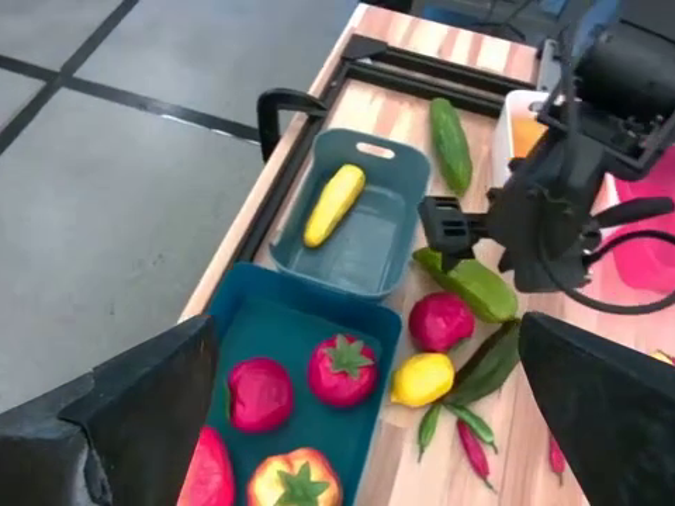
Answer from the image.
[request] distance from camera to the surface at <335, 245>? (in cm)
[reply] 55.8 centimeters
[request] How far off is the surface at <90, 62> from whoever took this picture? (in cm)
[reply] 192.1 centimeters
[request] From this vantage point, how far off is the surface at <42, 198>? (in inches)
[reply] 61.3 inches
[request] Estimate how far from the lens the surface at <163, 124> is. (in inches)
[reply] 69.4 inches
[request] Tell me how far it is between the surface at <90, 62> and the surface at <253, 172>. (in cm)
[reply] 94.7 centimeters
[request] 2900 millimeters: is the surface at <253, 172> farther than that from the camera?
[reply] no
